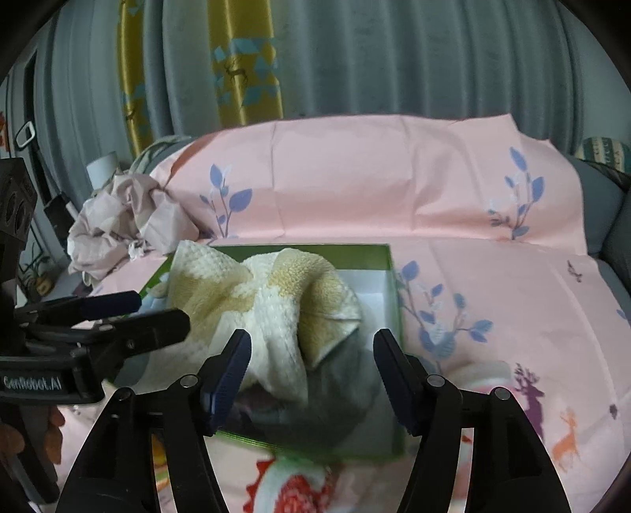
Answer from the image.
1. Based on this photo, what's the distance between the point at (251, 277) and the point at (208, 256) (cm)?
approx. 4.2 centimeters
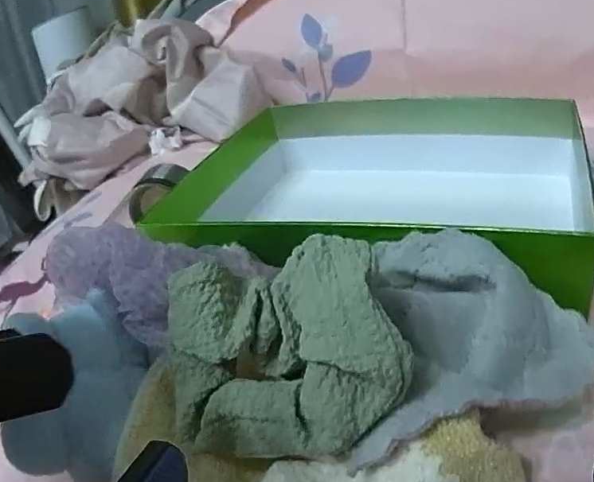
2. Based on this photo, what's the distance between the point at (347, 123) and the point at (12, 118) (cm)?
approx. 145.5 centimeters
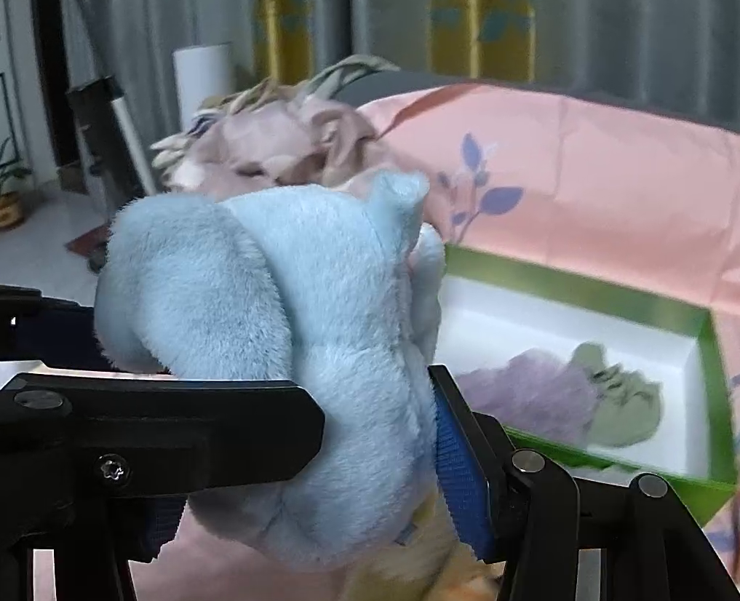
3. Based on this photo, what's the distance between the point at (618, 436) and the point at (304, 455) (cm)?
approx. 29.3 centimeters
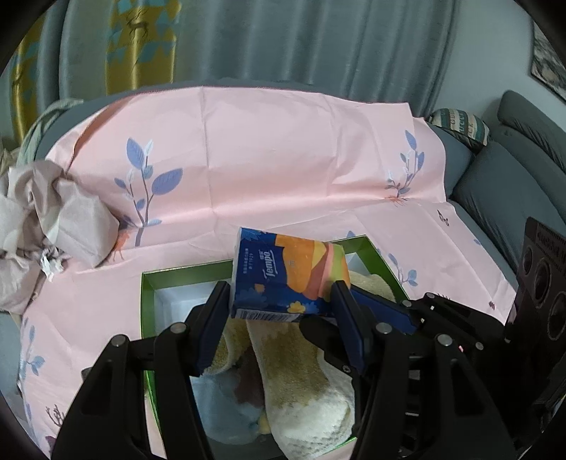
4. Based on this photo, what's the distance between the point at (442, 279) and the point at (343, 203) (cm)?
approx. 25.4 centimeters
